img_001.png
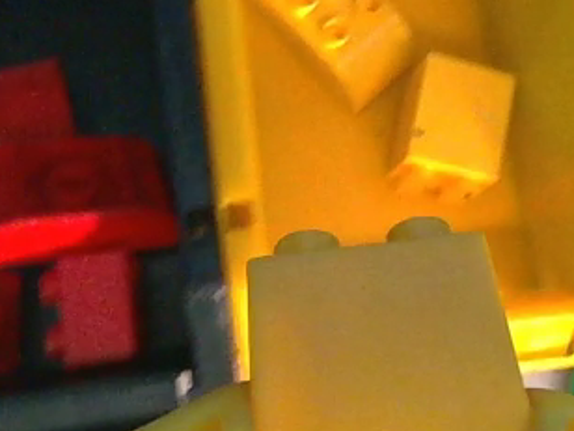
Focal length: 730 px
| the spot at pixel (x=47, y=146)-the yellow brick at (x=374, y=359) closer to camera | The yellow brick at (x=374, y=359). |
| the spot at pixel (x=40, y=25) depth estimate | 0.261 m. |
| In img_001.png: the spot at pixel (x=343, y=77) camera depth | 0.248 m. |
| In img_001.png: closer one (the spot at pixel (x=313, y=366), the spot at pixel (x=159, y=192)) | The spot at pixel (x=313, y=366). |
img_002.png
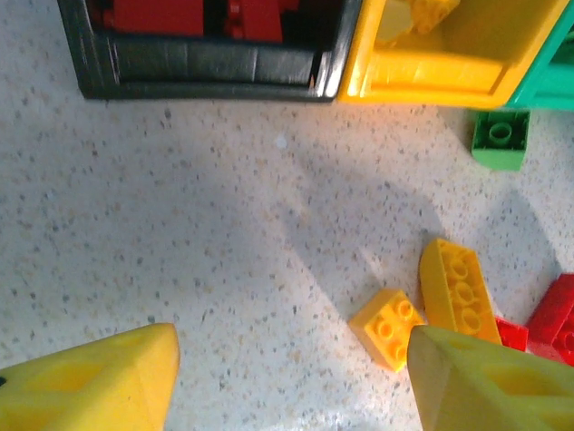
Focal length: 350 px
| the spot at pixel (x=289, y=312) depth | 0.191 m. |
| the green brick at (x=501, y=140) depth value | 0.234 m. |
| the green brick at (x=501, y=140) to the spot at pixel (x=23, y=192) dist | 0.277 m. |
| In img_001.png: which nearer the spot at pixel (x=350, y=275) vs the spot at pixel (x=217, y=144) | The spot at pixel (x=350, y=275). |
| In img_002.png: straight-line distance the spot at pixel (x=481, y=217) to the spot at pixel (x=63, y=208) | 0.254 m. |
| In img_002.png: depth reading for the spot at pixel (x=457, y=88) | 0.207 m. |
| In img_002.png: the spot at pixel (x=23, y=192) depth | 0.160 m. |
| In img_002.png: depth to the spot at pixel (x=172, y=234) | 0.178 m. |
